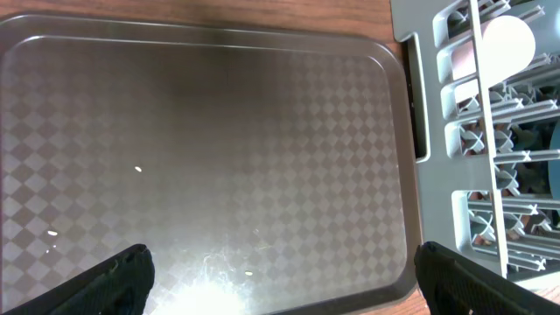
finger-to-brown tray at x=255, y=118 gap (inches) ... 8.3
